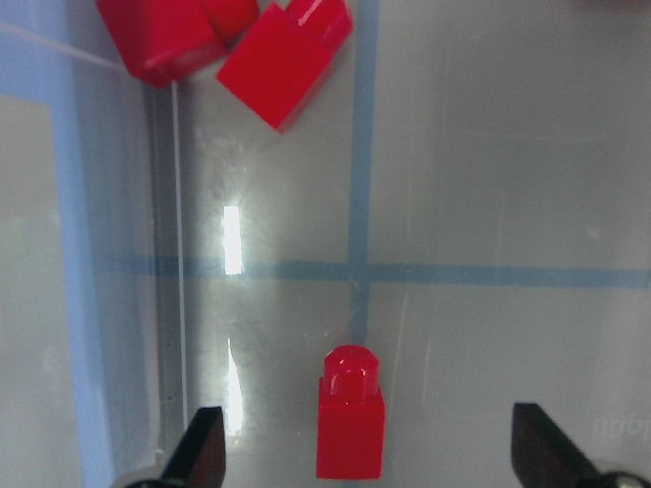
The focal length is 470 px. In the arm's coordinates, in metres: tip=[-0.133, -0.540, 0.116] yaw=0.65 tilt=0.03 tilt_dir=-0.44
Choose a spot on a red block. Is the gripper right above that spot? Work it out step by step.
Red block: pixel (350, 430)
Where the gripper would land: (347, 321)
Gap right in the image ≈ 0.000 m
Gap up in the image ≈ -0.051 m
Image right, in the arm's axes = (cos(yaw), sin(yaw)) = (cos(0.65), sin(0.65)) = (0.796, 0.605)
Image up, in the arm's axes = (-sin(yaw), cos(yaw)) = (-0.605, 0.796)
Move = gap right × image right + gap up × image up = 0.000 × (0.796, 0.605) + (-0.051) × (-0.605, 0.796) = (0.031, -0.041) m
New position = tip + move = (-0.133, -0.540) + (0.031, -0.041) = (-0.102, -0.581) m
Distance to move = √(0.031² + (-0.041)²) = 0.051 m
Lined up (within 0.02 m)? 0.051 ≥ 0.02, so no
